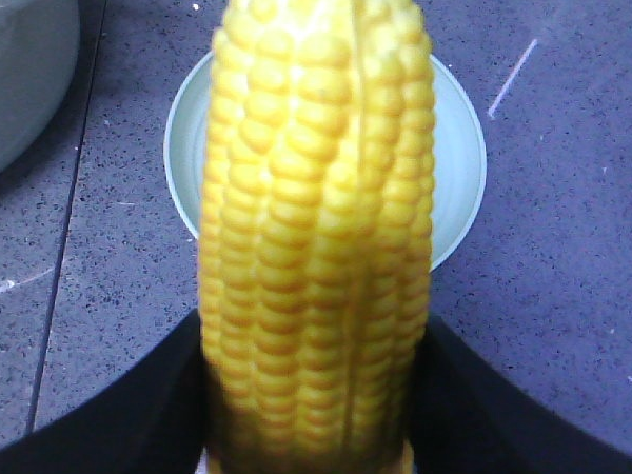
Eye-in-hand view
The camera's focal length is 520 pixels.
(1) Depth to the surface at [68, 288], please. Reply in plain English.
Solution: 0.301 m or so.
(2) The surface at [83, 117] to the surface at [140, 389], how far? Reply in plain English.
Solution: Looks like 0.300 m.
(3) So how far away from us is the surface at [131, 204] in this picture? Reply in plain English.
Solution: Roughly 0.320 m from the viewpoint.
